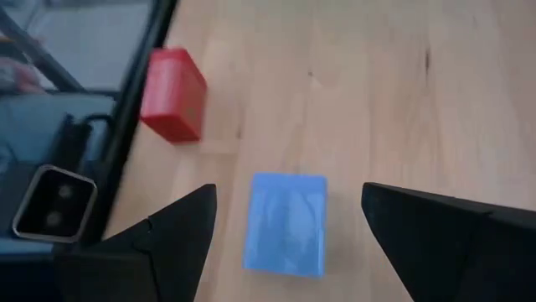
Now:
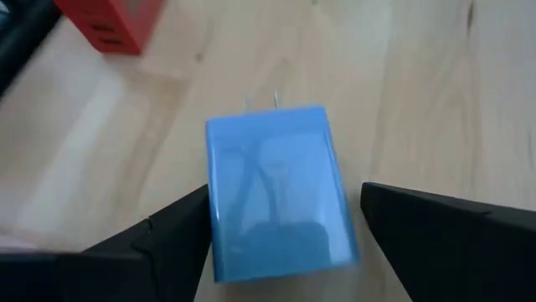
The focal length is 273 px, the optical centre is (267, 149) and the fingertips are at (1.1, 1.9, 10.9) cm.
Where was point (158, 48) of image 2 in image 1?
[210, 132]
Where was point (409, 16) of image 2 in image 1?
[382, 68]
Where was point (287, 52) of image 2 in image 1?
[299, 117]
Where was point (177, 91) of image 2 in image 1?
[230, 162]
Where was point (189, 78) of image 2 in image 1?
[236, 152]
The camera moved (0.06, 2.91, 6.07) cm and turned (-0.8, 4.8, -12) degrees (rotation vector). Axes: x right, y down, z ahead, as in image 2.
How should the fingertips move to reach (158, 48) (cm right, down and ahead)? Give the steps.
Match in image 1: (210, 132)
Lens distortion: small
With the camera's turn undone = (210, 132) rotated by (0.8, -4.8, 12) degrees = (191, 114)
Parallax in y = 114 - 48 = 66 px
Pixels from centre = 114 - 149 = -35 px
Depth = (focal length · move down - pixels from centre · move ahead) / parallax = (273 · 2.91 - (-35) · 6.07) / 66 = (794.43 - (-212.45)) / 66 = 1006.88 / 66 = 15.3 cm
Right of the camera = (x - centre x) · depth / focal length = (158 - 267) · 15.3 / 273 = -6.1 cm
Down from the camera = (y - centre y) · depth / focal length = (48 - 149) · 15.3 / 273 = -5.7 cm
From the fingertips = (right, down, depth) - fingertips = (-6.1, -5.7, 15.3) - (1.1, 1.9, 10.9) = (-7.2, -7.6, 4.4) cm
Between the fingers? no
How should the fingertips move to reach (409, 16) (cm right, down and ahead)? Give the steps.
Match in image 1: (382, 68)
Lens distortion: small
With the camera's turn undone = (382, 68) rotated by (0.8, -4.8, 12) degrees = (371, 89)
Parallax in y = 89 - 16 = 73 px
Pixels from centre = 89 - 149 = -60 px
Depth = (focal length · move down - pixels from centre · move ahead) / parallax = (273 · 2.91 - (-60) · 6.07) / 73 = (794.43 - (-364.2)) / 73 = 1158.63 / 73 = 15.9 cm
Right of the camera ≈ 8.4 cm
Down from the camera ≈ -7.9 cm
From the fingertips = (right, down, depth) - fingertips = (8.4, -7.9, 15.9) - (1.1, 1.9, 10.9) = (7.3, -9.8, 5.0) cm
Between the fingers? no
